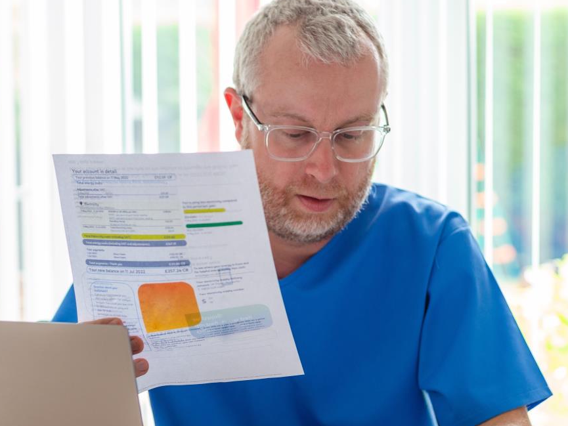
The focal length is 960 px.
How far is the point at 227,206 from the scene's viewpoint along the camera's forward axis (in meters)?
1.10

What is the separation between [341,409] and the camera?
4.68ft

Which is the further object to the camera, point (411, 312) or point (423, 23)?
point (423, 23)

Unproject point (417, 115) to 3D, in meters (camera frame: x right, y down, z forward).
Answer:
(0.31, -0.23, 2.28)

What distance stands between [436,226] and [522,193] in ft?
2.70

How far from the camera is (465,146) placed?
2261 mm

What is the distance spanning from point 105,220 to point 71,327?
257 millimetres

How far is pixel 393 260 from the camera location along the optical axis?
1479 mm

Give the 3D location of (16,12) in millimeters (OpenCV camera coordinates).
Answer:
(-747, -558, 2658)

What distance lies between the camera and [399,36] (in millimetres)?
2267

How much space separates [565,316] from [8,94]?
1.58 metres

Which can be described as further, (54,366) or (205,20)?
(205,20)

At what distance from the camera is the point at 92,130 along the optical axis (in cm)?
261

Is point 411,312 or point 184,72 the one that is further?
point 184,72

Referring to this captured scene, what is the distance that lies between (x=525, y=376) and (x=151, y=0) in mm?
1647

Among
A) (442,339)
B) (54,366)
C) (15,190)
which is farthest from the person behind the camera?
(15,190)

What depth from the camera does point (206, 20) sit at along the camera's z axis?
99.4 inches

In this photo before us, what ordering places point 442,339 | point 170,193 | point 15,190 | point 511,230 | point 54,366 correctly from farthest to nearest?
1. point 15,190
2. point 511,230
3. point 442,339
4. point 170,193
5. point 54,366

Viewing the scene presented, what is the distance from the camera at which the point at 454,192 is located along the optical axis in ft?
7.41

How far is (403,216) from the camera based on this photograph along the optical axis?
1.52 meters

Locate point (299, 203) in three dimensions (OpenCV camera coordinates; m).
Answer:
(0.02, -0.01, 1.45)

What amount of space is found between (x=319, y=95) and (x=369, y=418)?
484 millimetres

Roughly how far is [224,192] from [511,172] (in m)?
1.30
